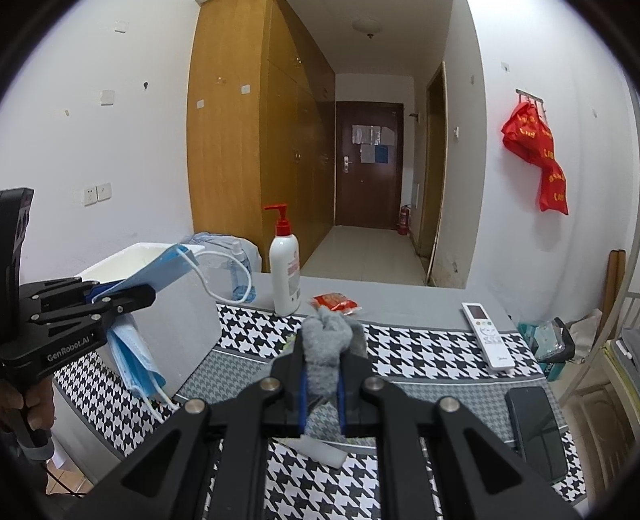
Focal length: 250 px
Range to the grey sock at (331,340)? roughly 3.9 inches
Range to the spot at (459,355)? roughly 13.0 inches
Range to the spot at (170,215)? roughly 55.3 inches
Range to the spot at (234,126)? roughly 51.7 inches
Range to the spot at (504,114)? roughly 33.2 inches
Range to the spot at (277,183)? roughly 66.0 inches
